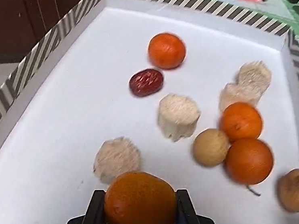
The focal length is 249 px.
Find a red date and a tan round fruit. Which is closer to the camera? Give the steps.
Red date: at (146, 83), depth ≈ 18.4 cm
Tan round fruit: at (210, 147), depth ≈ 14.8 cm
Depths: 14.8 < 18.4
Answer: tan round fruit
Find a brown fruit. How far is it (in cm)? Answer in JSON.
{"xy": [297, 191], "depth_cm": 12.9}
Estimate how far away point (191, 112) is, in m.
0.163
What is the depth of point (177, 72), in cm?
21.0
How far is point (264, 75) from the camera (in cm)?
18.4
